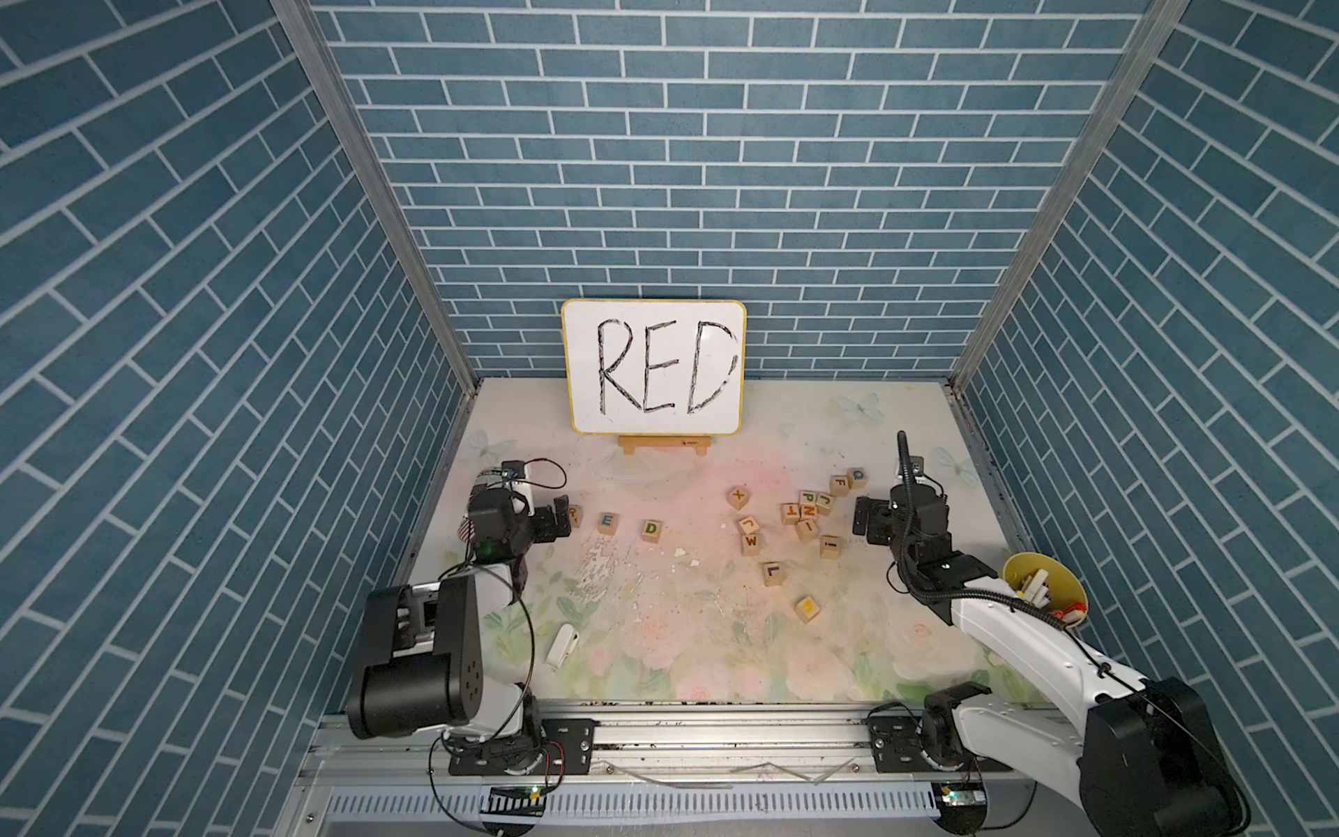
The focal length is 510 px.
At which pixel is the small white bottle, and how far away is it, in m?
(567, 636), 0.818 m
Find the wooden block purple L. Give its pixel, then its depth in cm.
(773, 572), 90.1 cm
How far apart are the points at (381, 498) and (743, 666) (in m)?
0.701
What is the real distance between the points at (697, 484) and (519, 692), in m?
0.508
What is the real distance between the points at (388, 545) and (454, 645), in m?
0.616
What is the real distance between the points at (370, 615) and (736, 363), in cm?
72.2
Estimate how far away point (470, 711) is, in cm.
45.3
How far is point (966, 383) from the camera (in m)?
1.255
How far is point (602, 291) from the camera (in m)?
1.075
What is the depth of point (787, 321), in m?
1.138
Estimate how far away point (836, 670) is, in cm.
82.8
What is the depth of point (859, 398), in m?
1.218
